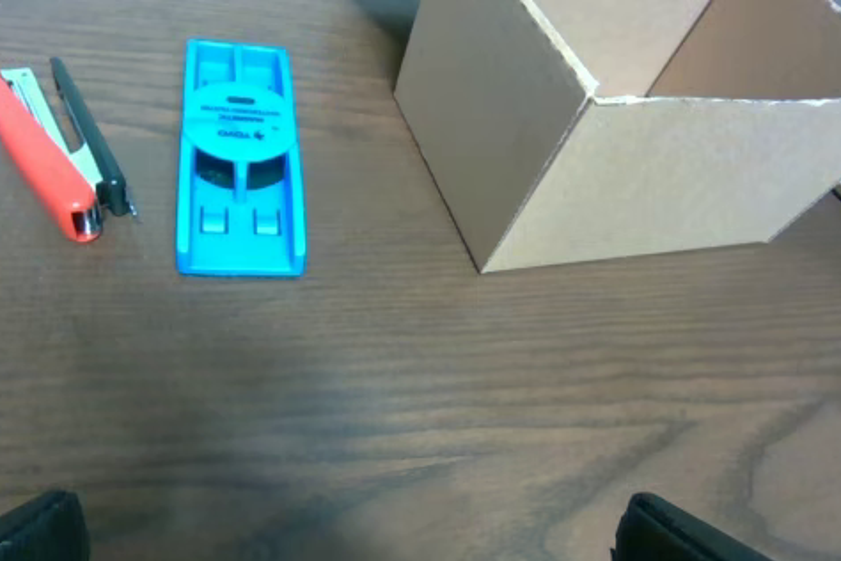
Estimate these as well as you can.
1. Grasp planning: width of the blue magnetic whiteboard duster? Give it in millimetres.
approximately 51 mm
